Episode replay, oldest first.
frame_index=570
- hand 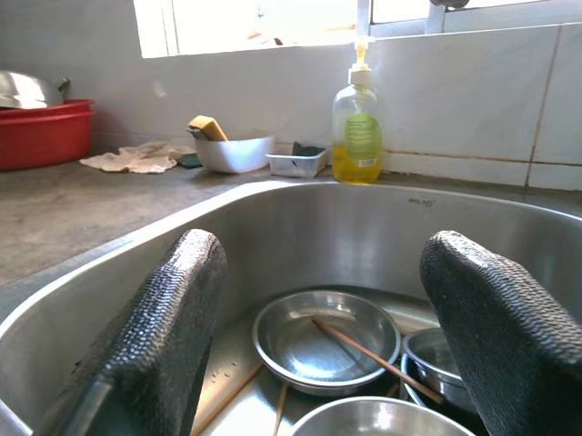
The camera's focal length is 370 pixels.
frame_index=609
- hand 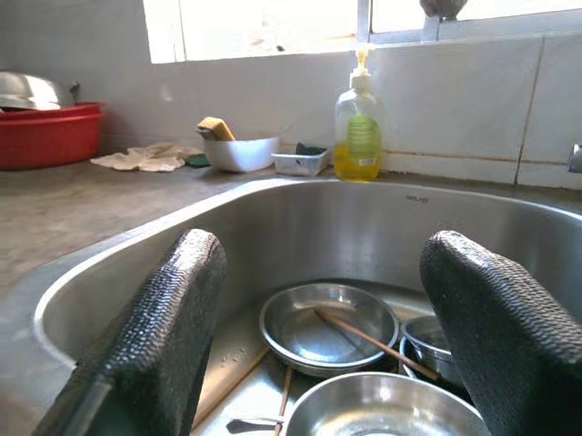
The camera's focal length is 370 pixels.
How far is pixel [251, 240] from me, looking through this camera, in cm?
Along the camera's viewing axis, pixel [251, 240] is 51.4 cm out.
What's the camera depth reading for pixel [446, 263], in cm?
In camera coordinates, pixel [446, 263] has a depth of 8.8 cm.
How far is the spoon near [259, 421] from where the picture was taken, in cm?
The distance from the camera to the spoon near [259, 421] comes out to 39.2 cm.
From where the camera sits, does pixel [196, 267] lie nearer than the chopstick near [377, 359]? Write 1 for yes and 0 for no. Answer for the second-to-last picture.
1
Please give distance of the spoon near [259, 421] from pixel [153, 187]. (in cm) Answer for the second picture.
The estimated distance from pixel [153, 187] to the spoon near [259, 421] is 34.9 cm.
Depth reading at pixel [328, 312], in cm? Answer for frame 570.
The distance from the camera to pixel [328, 312] is 52.8 cm.
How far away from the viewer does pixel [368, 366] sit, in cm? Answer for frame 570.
The distance from the camera to pixel [368, 366] is 43.1 cm.
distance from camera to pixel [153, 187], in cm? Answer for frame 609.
The range from the camera to pixel [153, 187] is 54.7 cm.
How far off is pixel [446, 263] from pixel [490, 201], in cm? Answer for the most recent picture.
The direct distance between pixel [490, 201] and pixel [446, 263] works out to 44.0 cm.
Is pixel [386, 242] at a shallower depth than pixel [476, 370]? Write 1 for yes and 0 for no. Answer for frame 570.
0
